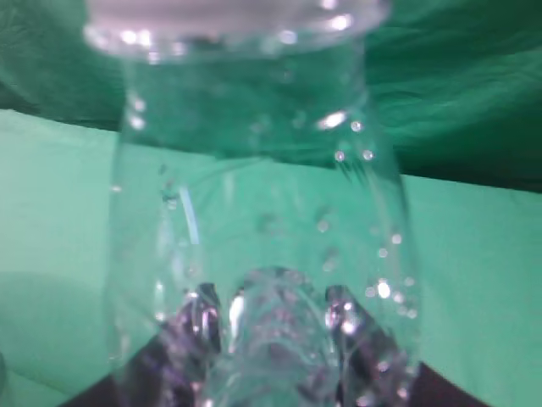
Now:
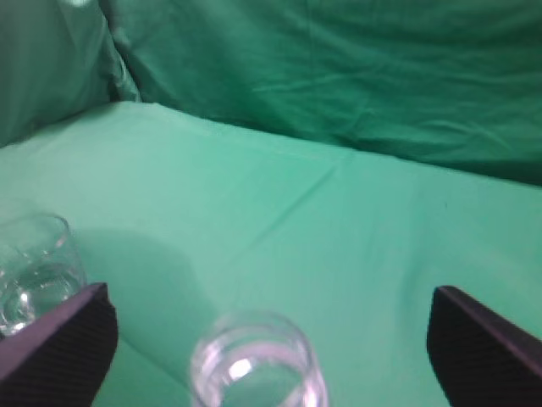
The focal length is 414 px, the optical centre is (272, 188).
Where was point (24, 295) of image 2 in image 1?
out of view
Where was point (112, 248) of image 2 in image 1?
[12, 296]
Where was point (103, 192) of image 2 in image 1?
out of view
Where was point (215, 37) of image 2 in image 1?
[73, 41]
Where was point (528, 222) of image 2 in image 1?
[381, 209]
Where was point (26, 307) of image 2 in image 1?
out of view
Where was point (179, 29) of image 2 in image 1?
[27, 30]
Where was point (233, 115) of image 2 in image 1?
[105, 119]
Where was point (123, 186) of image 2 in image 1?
[1, 221]
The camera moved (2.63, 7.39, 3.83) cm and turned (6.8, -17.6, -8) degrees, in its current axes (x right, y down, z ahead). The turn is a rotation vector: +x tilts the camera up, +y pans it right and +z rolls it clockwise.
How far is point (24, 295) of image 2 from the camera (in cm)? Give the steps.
Match in image 1: out of view, so can't triangulate
Depth ~ 36.6 cm
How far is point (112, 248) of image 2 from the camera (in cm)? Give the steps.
Match in image 1: (12, 296)
Lens distortion: small
Without the rotation = (12, 296) rotated by (-6.8, 17.6, 8) degrees = (146, 307)
Shift in y = 307 - 248 = 59 px
Pixels from centre = 307 - 188 = 119 px
Depth = (focal length * move down - pixels from centre * move ahead) / shift = (414 * 7.39 - 119 * 3.83) / 59 = (3059.46 - 455.77) / 59 = 2603.69 / 59 = 44.1 cm
